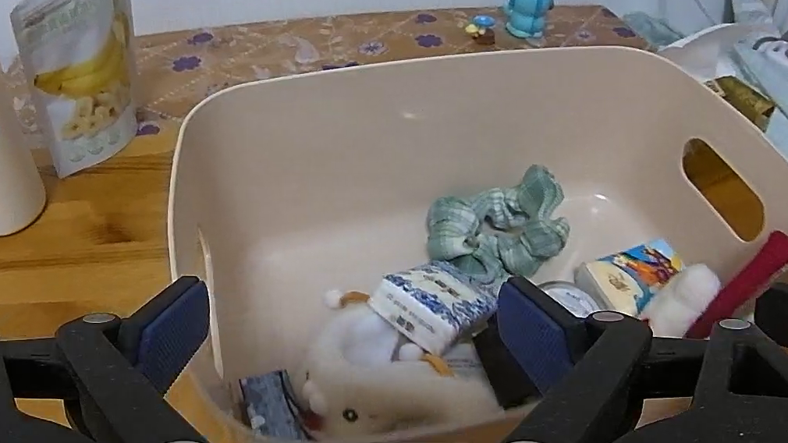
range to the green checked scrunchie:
34 cm
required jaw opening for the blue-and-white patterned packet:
5 cm
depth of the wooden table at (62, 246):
36 cm
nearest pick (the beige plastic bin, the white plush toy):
the white plush toy
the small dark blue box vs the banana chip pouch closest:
the small dark blue box
